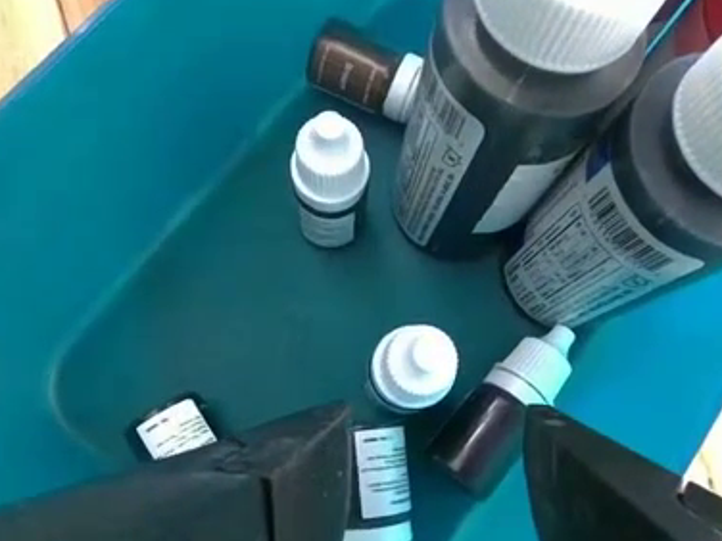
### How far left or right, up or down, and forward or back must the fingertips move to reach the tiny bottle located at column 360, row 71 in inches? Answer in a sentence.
Travel 0.7 inches to the left, 2.3 inches up and 3.1 inches forward.

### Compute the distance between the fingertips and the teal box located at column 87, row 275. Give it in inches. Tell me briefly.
approx 3.8 inches

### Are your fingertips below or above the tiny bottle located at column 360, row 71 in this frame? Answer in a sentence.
In the frame, the fingertips are below the tiny bottle located at column 360, row 71.

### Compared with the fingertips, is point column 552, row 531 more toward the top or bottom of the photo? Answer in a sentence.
Point column 552, row 531 is nearer the bottom of the photo than the fingertips.

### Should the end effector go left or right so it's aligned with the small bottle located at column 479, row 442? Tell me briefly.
Right.

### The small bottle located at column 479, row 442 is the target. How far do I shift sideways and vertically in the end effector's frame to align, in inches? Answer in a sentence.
In the gripper frame, pointing the fingers straight at the small bottle located at column 479, row 442 calls for a shift of 0.4 inches to the right and 0.9 inches down.

